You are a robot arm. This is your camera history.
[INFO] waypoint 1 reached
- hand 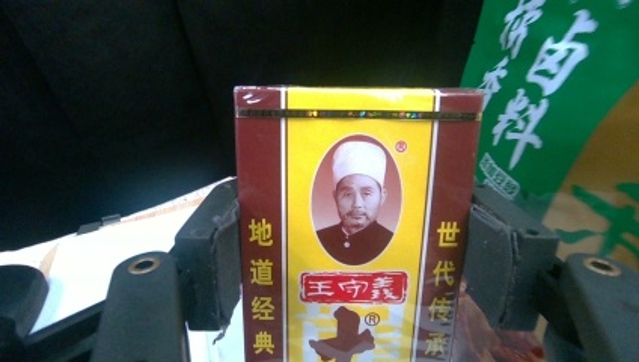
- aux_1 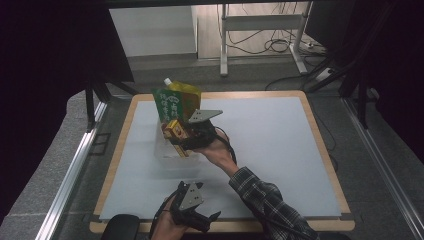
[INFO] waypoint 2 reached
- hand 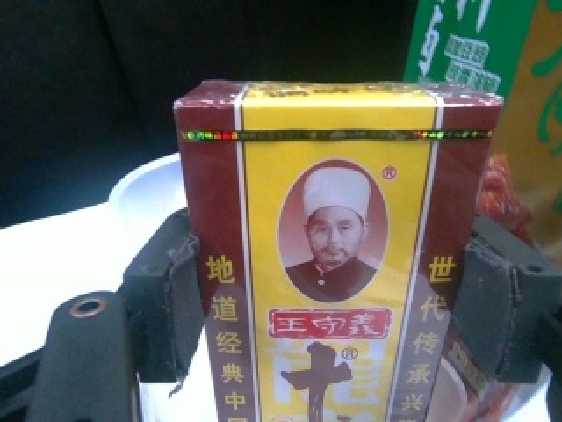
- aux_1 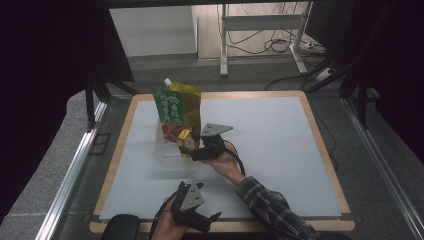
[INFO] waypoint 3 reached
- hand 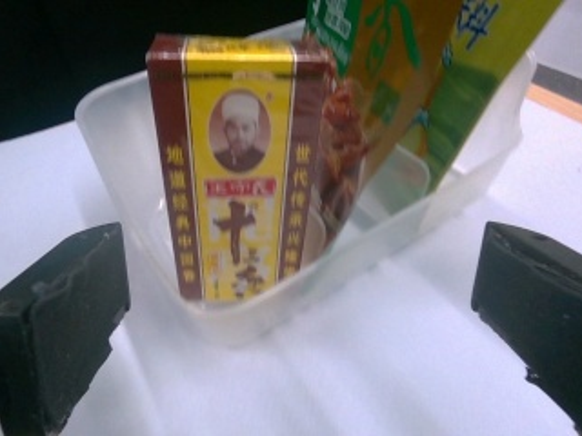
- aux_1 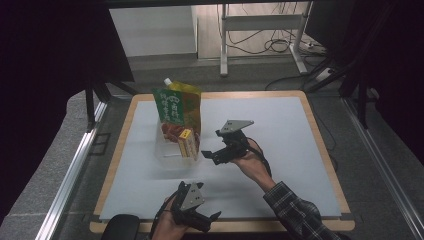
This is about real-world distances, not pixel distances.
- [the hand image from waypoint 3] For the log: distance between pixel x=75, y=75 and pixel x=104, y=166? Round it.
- Best guess: 104 centimetres.
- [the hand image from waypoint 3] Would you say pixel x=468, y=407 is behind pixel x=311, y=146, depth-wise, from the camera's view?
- Yes
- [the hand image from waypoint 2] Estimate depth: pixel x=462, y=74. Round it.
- Estimated at 13 centimetres.
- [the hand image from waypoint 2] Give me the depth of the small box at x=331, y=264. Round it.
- About 8 centimetres.
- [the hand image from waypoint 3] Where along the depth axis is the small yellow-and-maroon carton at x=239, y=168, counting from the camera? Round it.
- Around 15 centimetres.
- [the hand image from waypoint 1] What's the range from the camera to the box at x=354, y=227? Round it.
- Looks like 8 centimetres.
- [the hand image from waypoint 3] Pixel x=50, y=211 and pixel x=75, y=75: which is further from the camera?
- Pixel x=75, y=75 is the more distant one.
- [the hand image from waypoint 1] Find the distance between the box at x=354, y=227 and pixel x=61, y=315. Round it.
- Close to 29 centimetres.
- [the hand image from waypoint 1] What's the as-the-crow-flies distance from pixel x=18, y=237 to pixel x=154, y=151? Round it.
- Just about 51 centimetres.
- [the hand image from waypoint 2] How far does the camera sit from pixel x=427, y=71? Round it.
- About 16 centimetres.
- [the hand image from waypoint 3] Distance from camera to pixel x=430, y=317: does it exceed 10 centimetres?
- Yes
